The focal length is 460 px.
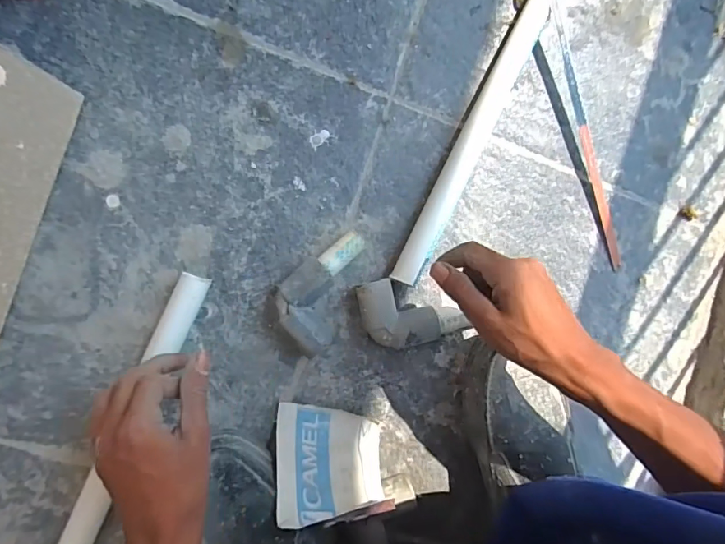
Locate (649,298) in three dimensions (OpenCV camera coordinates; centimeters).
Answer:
(30.4, 2.8, 49.0)

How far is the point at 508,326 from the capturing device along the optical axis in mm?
322

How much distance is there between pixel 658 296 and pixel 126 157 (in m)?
0.54

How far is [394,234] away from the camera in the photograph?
44.5cm

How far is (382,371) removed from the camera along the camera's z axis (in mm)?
448

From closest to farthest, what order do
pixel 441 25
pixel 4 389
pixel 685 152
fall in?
1. pixel 4 389
2. pixel 441 25
3. pixel 685 152

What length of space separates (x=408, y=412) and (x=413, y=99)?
30.3 centimetres

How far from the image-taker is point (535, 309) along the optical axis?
12.44 inches

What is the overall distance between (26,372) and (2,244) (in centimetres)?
11.1

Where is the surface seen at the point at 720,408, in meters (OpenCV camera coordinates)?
(0.366, 0.139, 0.474)

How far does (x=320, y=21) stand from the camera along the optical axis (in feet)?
1.40

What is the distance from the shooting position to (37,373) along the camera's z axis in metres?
0.40

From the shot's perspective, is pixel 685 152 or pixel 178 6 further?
pixel 685 152

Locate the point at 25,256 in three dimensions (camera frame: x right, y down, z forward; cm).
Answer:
(-27.9, -1.3, 38.5)

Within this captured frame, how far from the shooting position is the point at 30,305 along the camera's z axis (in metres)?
0.40

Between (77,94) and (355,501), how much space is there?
0.42 metres

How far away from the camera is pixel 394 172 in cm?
44.4

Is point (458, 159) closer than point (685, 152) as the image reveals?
Yes

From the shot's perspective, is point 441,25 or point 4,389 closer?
point 4,389

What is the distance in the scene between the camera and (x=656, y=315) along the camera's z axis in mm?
492

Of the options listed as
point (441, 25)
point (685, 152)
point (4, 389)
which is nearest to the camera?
point (4, 389)

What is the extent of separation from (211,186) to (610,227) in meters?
0.39

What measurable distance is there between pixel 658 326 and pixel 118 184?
0.55 m
